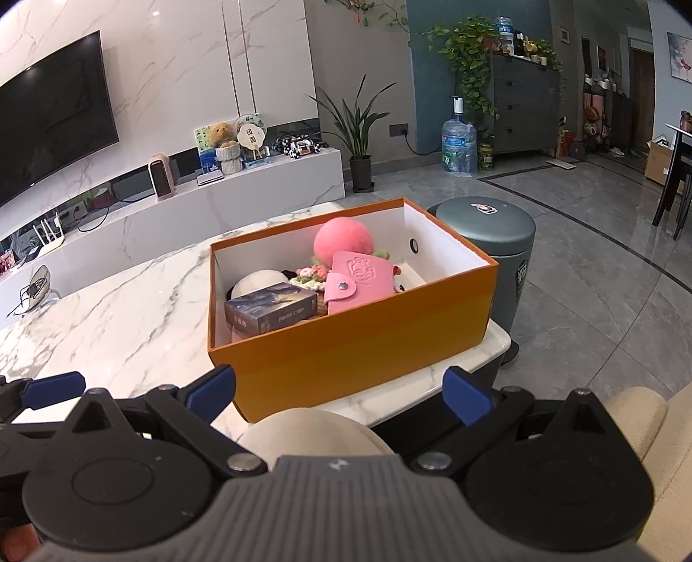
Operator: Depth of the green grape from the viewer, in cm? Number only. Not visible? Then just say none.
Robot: none
Operator: Please report the distance between the lens and the surface at (392,236). Use cm. Number only.
Robot: 50.7
Operator: At which pixel can you see a pink pompom, and how far away, in cm? Not visible? Then just say none.
Robot: (340,242), 41.5 cm
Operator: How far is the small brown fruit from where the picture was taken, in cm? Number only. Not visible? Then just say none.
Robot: none
Operator: Would the dark card box be more than 60 cm from the camera in this shot? Return a boolean. Not visible? Then just say none.
Robot: false
Operator: Where in the image do you see the orange cardboard box, and how far from the camera (in cm)? Not visible? Then just say none.
Robot: (359,342), 30.5 cm
Operator: Which one's nearer, the surface at (313,40) or the pink snap wallet? Not visible? Then just say none.
Robot: pink snap wallet
Operator: Quick sanity check: the surface at (170,118) more than 360 cm out from the camera? Return a boolean.
Robot: false
